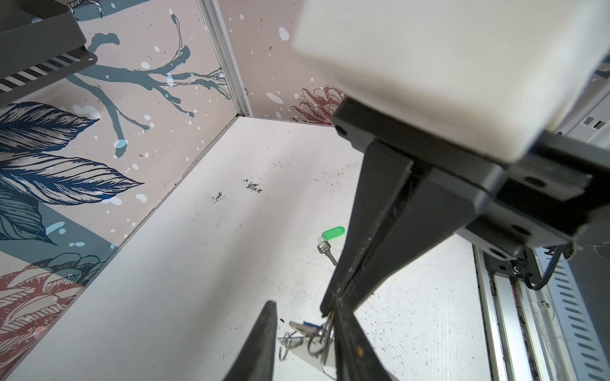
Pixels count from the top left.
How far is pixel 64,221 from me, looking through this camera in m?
0.427
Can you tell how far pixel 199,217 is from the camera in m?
0.523
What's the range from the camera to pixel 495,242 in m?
0.103
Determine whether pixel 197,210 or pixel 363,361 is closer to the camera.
pixel 363,361
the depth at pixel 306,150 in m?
0.633
